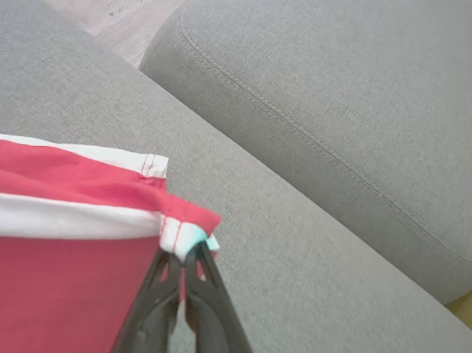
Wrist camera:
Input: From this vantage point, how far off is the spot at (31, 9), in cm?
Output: It's roughly 29.2 cm from the lens.
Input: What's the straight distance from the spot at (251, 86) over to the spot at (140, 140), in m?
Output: Straight line: 0.190 m.
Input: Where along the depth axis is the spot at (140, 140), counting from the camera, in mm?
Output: Roughly 260 mm from the viewpoint.
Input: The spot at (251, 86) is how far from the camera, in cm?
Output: 40.3 cm or so.
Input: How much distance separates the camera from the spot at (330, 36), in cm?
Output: The camera is 45.7 cm from the spot at (330, 36).
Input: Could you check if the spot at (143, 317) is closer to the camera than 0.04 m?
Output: no
